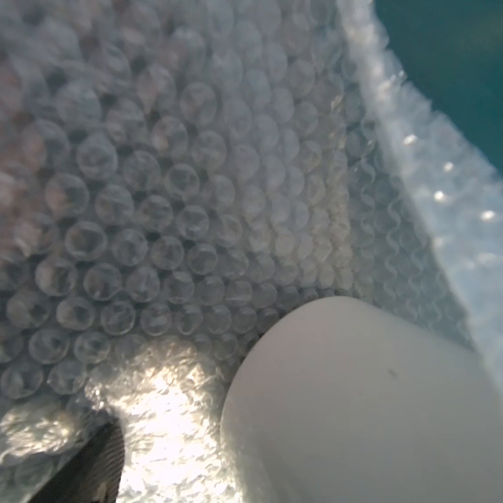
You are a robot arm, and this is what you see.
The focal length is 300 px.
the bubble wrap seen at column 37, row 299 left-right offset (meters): left 0.053
